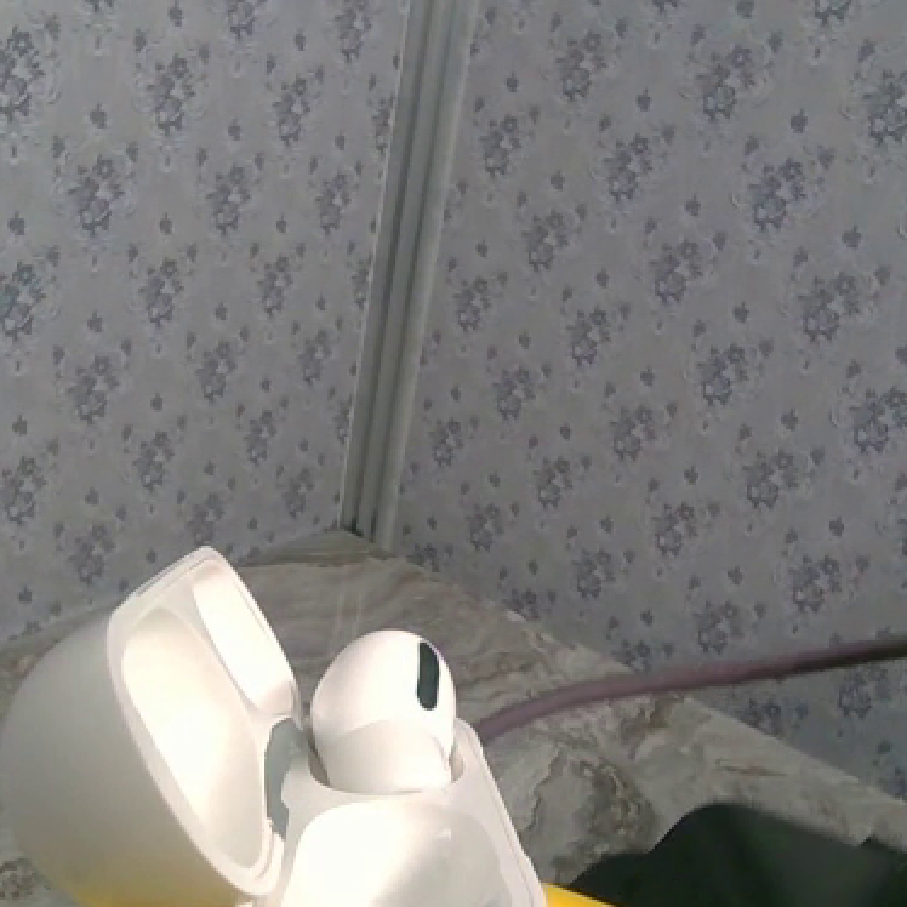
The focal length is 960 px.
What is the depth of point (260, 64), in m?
0.680
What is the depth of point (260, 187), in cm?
72.4
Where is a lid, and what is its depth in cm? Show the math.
Location: (151, 726)
Edge pixels: (76, 634), (259, 897)
Apparent size = sqrt((259 - 76)^2 + (897 - 634)^2) = 320 px
True size ≈ 2.1 cm
Depth = focal length * true size / apparent size = 960 * 2.1 / 320 = 6.3 cm
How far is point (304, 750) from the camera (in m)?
0.093
